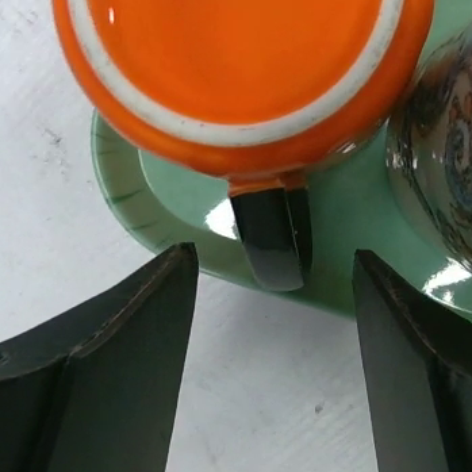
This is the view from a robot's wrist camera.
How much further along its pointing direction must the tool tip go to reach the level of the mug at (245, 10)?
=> 0.7 in forward.
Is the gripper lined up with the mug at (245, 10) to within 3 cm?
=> No
